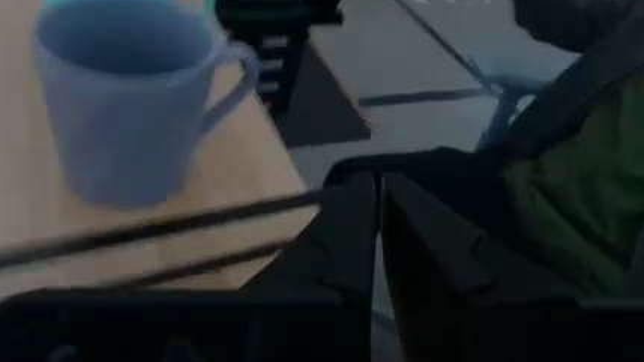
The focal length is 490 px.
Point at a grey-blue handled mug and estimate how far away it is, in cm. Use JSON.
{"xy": [129, 51], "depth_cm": 28.2}
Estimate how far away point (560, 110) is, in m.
0.850
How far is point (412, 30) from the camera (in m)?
2.959
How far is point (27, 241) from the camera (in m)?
0.255
